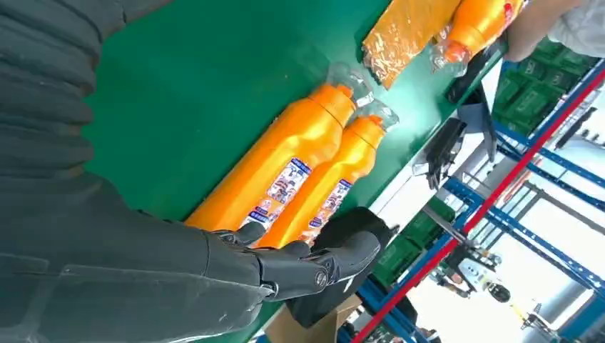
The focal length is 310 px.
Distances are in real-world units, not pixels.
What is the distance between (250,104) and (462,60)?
31.9 centimetres

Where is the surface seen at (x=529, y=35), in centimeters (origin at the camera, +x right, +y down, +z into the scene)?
(47.2, -28.7, 63.5)

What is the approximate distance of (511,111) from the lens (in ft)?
7.79

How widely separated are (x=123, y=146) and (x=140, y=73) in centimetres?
6.4

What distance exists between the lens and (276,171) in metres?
0.32

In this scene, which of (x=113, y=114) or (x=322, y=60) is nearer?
(x=113, y=114)

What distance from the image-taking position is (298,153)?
32.4 centimetres

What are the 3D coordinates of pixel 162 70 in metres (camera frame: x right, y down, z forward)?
(-0.108, -0.079, 0.237)

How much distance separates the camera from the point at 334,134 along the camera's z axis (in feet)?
1.10

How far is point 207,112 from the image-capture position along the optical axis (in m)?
0.29

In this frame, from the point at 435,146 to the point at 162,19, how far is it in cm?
69.5

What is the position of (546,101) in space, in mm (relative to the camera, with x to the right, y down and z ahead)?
(1839, -543, 2295)

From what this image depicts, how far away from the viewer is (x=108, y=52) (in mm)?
206

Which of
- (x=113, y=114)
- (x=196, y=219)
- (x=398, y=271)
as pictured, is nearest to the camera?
(x=113, y=114)

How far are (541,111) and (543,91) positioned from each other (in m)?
0.15

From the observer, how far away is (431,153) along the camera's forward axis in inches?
30.30

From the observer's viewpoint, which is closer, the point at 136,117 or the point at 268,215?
the point at 136,117

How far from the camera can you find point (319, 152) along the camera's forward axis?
1.089 feet

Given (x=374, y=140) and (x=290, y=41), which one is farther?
(x=374, y=140)

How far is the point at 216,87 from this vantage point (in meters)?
0.28

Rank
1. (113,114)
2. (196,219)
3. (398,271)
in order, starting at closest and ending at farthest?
(113,114) < (196,219) < (398,271)

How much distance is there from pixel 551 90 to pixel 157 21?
291.8 centimetres

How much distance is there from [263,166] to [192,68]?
0.11 metres
